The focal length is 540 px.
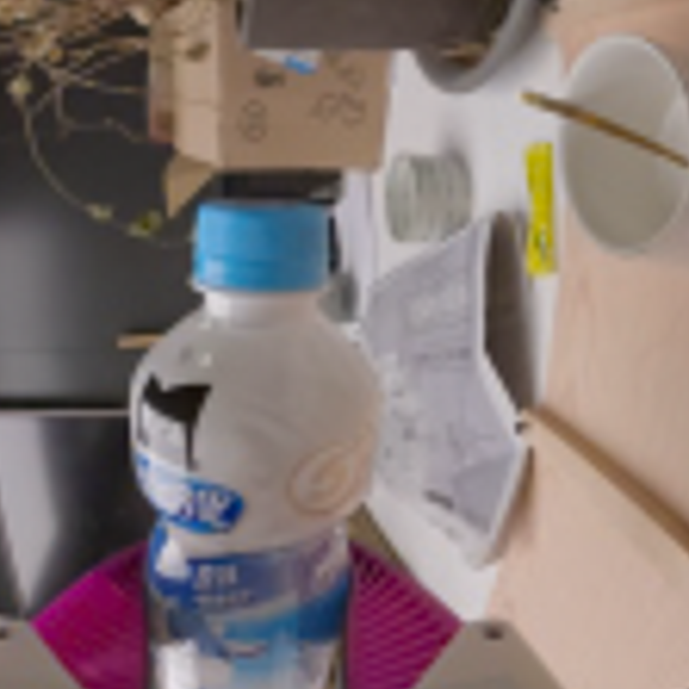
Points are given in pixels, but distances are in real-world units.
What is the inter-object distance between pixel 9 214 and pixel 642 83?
8.429ft

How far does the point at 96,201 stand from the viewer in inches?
85.47

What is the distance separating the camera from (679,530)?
0.702ft

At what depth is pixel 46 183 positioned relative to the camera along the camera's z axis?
210.2cm

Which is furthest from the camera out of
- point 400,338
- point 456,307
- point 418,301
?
point 400,338

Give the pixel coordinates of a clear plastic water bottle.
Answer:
[251, 443]

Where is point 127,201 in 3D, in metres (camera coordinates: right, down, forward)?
(-0.942, -0.637, 2.200)

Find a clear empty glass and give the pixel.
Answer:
(431, 201)

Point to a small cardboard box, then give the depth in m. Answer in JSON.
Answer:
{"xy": [263, 96], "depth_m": 0.612}

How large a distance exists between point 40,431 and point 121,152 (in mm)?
1359

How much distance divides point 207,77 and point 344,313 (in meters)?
0.417

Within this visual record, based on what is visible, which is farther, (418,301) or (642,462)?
(418,301)

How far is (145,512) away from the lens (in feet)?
7.982

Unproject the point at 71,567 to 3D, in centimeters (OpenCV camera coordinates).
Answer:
(-138.7, 119.6, 241.3)

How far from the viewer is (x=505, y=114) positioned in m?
0.386

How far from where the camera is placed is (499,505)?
37.5 centimetres

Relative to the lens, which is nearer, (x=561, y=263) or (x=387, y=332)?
(x=561, y=263)

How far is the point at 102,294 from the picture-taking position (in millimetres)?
2260

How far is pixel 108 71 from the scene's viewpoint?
2.025 metres

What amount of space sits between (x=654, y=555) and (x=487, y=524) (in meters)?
0.175
